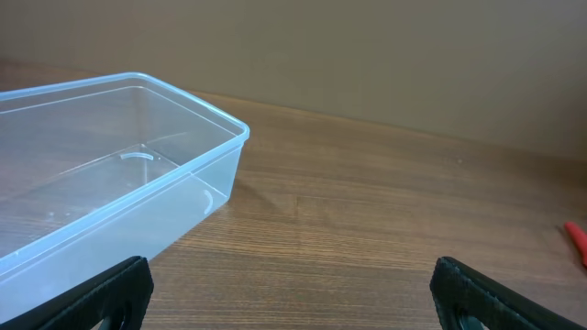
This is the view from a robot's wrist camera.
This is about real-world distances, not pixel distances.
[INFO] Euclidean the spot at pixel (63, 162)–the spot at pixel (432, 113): 67.7 cm.
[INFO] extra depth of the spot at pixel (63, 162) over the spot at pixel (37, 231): 7.7 cm.
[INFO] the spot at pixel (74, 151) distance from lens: 34.5 cm.
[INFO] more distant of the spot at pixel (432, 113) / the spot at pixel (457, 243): The spot at pixel (432, 113).
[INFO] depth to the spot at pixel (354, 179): 44.9 cm.
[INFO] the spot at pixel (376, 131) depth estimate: 61.9 cm.
